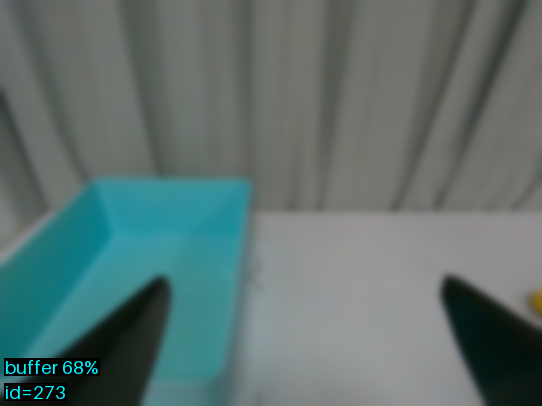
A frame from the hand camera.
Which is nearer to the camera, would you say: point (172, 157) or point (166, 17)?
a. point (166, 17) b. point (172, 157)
a
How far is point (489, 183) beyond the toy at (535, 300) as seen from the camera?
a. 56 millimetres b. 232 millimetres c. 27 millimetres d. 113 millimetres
d
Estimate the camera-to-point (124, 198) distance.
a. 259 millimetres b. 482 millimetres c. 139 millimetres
b
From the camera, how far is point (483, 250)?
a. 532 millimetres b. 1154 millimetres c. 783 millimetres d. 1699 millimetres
a
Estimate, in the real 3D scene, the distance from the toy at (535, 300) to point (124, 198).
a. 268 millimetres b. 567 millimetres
b
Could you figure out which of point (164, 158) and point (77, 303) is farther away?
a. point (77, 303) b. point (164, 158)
b
